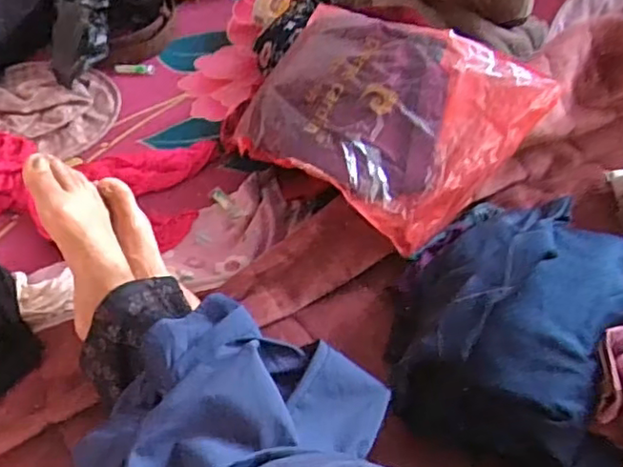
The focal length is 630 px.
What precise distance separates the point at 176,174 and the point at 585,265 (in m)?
0.573

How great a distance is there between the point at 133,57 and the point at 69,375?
65.6 cm

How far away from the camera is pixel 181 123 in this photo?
3.456 ft

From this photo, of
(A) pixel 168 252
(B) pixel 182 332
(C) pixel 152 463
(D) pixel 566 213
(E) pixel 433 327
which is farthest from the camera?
(A) pixel 168 252

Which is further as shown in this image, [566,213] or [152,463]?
[566,213]

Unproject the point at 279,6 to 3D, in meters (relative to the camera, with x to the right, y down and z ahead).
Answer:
(-0.060, -0.414, 1.164)

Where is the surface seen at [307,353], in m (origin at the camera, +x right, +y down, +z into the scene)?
(-0.004, 0.110, 0.579)

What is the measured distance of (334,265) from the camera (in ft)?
2.586

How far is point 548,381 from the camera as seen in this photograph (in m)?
0.602

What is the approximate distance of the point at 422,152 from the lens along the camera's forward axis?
0.794 m

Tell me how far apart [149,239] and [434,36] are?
0.469 m

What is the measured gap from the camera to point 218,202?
0.910 m

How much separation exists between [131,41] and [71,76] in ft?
0.452

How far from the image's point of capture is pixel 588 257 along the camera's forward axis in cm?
70.7

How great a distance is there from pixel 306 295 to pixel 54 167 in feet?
1.088

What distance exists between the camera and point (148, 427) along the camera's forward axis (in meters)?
0.504

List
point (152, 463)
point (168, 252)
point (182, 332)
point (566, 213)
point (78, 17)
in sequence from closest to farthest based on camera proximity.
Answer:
point (152, 463), point (182, 332), point (566, 213), point (168, 252), point (78, 17)

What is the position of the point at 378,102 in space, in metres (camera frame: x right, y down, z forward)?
(0.083, -0.165, 0.810)

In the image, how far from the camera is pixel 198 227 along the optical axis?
87.4cm

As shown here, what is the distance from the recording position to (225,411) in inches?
20.06

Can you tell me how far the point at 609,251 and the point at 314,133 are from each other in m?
0.364

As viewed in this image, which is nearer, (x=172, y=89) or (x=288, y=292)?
(x=288, y=292)

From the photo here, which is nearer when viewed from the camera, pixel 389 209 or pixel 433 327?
pixel 433 327
